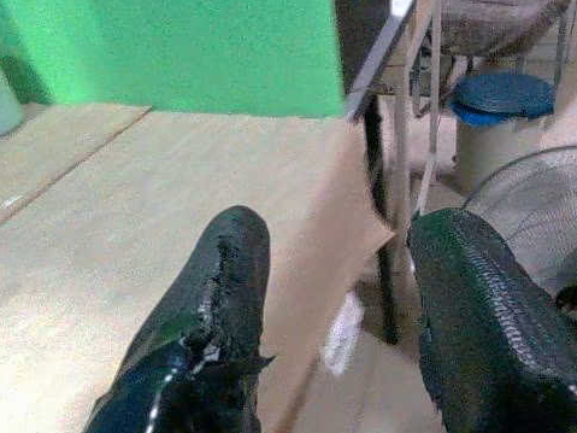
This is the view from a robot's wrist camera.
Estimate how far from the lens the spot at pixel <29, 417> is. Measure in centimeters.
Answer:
22.2 cm.
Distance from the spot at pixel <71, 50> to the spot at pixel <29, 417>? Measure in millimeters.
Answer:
365 mm.
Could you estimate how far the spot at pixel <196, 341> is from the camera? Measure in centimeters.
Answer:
6.3 cm.
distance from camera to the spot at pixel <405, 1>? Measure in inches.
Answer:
24.9 in.
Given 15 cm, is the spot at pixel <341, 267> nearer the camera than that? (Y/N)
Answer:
N.
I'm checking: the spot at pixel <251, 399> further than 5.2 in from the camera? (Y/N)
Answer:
N.
